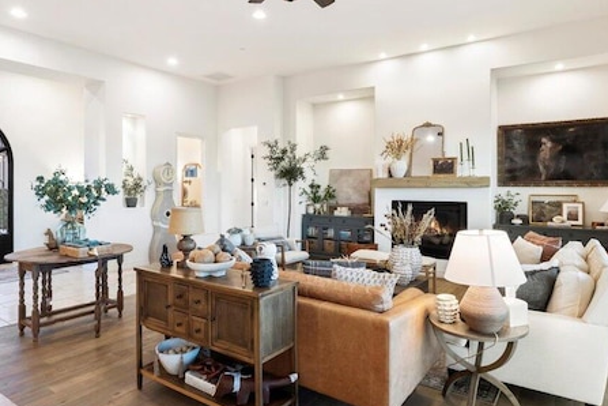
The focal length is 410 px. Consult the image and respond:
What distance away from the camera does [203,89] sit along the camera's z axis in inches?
325

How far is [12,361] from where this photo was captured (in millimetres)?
3206

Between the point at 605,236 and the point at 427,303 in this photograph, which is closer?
the point at 427,303

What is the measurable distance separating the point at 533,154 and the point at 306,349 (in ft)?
17.2

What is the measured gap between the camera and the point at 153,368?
112 inches

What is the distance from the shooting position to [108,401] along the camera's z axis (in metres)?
2.67

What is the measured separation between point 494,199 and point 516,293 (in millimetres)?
3676

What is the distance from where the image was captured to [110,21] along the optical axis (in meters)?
5.13

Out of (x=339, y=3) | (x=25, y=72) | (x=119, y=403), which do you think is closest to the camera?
(x=119, y=403)

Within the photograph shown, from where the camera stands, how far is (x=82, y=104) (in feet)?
26.1

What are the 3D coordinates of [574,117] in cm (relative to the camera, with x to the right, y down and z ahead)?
(389, -123, 592)

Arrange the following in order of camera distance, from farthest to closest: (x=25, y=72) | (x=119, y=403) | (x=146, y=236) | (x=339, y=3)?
(x=146, y=236), (x=25, y=72), (x=339, y=3), (x=119, y=403)

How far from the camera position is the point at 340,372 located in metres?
2.38

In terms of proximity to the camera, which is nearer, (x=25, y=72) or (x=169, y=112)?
(x=25, y=72)

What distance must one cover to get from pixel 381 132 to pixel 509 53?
215cm

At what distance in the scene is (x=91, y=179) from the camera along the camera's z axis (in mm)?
6561

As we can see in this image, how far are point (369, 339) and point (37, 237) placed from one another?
24.2 feet

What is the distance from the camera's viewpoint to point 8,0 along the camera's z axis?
14.8 feet

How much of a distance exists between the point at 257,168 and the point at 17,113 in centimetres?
475

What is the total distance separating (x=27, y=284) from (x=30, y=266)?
2704 millimetres

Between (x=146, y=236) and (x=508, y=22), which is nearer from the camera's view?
(x=508, y=22)

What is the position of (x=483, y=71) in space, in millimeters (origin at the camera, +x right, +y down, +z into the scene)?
(2627, -1933, 5981)

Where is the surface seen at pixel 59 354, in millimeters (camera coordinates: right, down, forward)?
(-2049, 1263, 3367)
